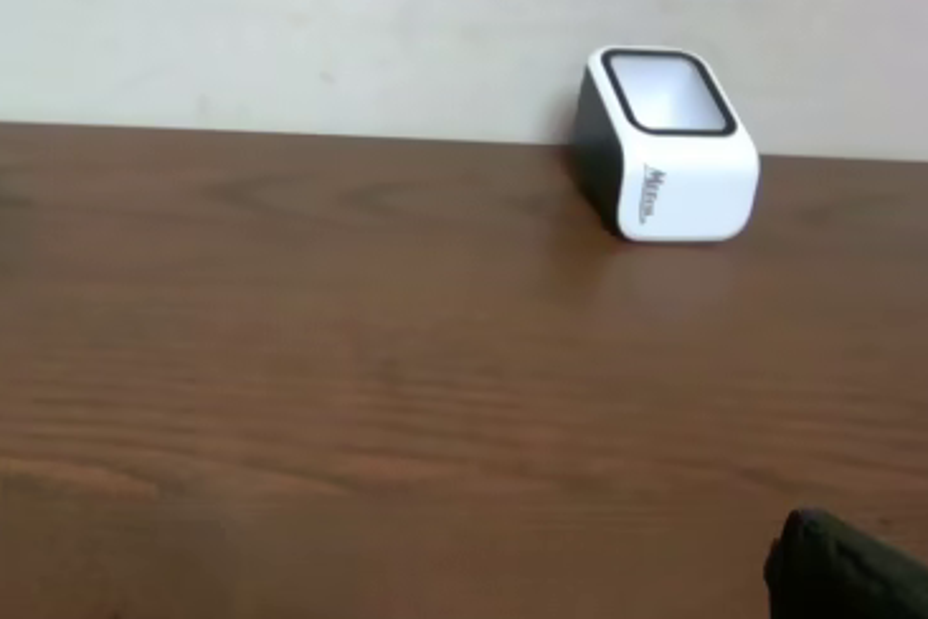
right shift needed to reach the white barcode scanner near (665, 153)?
yep
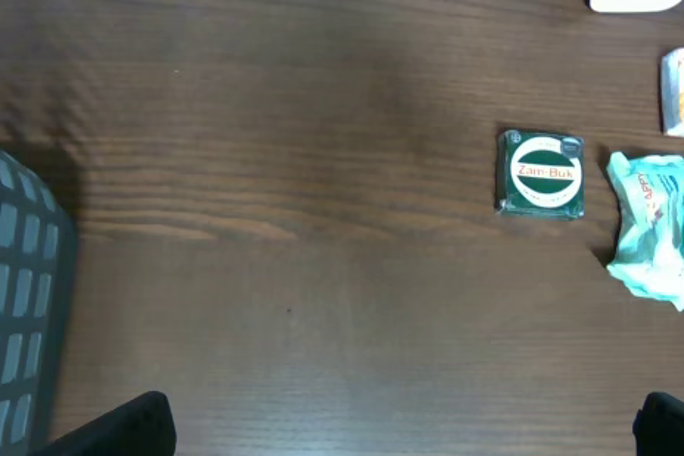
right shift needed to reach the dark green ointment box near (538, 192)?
yep
